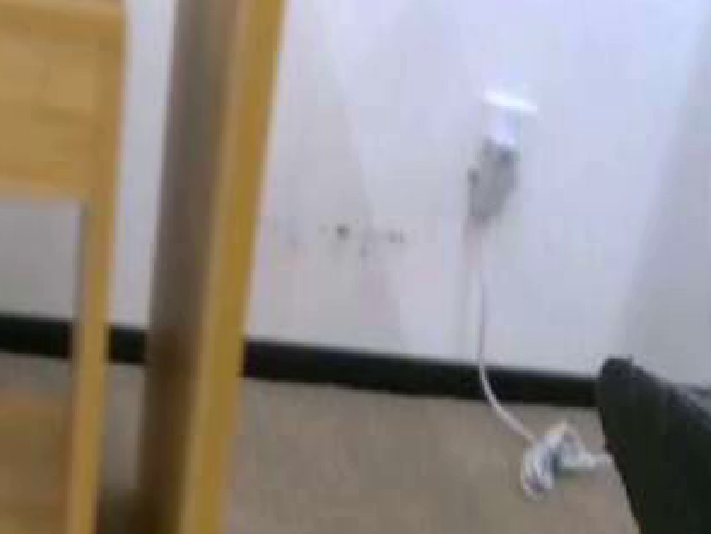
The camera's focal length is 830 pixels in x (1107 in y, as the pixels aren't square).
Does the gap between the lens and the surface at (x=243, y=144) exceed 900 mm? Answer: no
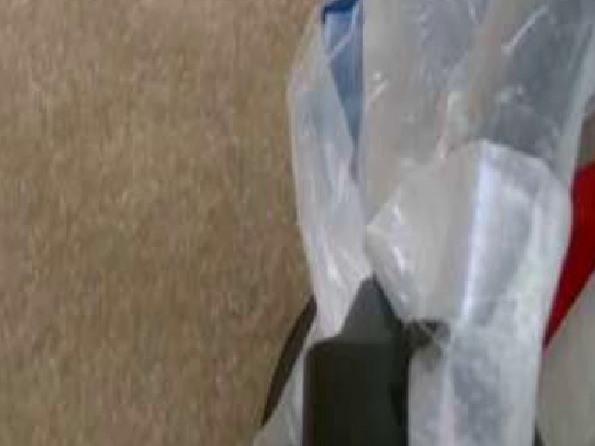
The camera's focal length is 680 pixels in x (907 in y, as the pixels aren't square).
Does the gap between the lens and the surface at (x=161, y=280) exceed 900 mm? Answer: no
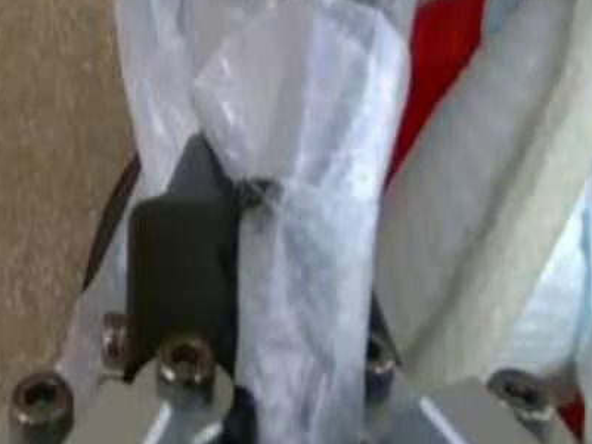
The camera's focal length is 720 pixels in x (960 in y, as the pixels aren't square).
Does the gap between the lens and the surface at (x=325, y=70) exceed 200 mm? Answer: no
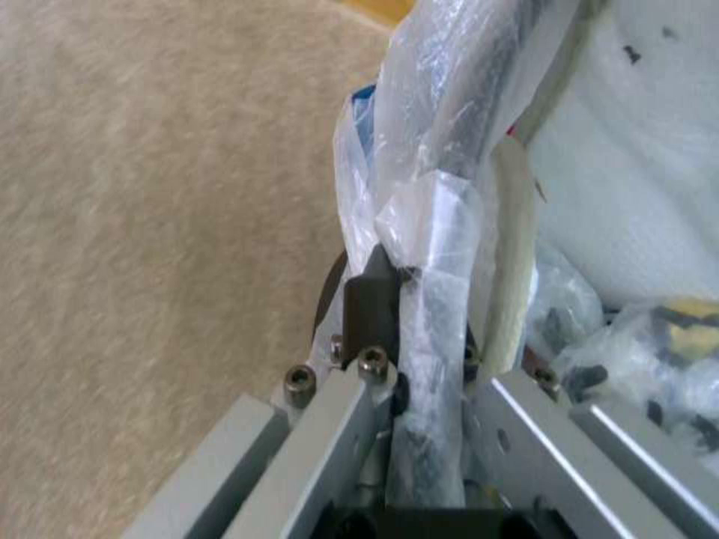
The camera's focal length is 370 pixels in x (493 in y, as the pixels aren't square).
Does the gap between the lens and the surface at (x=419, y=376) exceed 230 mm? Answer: no
